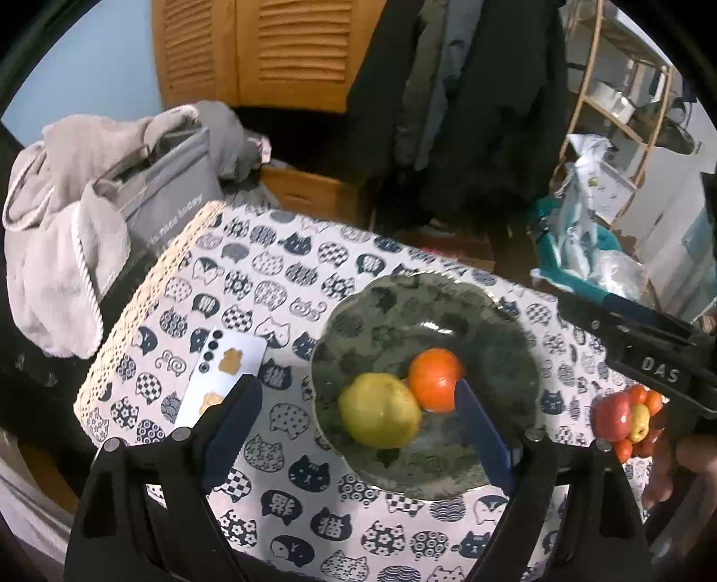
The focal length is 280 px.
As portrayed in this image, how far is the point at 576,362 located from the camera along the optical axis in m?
0.306

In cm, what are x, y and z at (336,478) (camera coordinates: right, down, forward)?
(-2.0, 17.2, 22.9)

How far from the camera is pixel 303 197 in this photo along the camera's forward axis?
789 mm

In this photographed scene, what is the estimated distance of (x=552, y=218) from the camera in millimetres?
533

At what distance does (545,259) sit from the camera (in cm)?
48.0

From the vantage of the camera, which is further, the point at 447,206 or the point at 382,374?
the point at 447,206

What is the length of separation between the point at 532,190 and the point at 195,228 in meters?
0.666

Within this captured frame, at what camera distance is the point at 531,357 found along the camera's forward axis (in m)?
0.258

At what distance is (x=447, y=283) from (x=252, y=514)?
338 millimetres

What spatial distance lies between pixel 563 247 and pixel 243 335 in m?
0.666

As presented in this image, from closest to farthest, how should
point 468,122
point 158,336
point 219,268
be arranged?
point 158,336, point 219,268, point 468,122

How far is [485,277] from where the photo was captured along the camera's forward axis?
0.363m

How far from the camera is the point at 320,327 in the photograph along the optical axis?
1.061 feet

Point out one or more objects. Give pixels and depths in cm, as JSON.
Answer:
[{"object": "white phone", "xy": [224, 381], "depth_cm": 26.3}, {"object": "dark green patterned bowl", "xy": [426, 291], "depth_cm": 34.7}, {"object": "yellow round fruit", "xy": [381, 409], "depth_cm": 22.0}]

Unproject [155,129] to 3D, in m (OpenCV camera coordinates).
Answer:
(-0.384, -0.331, 0.340)

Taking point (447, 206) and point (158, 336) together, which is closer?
point (158, 336)

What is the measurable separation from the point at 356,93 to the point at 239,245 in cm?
38.3

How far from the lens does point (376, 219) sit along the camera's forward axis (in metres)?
0.872
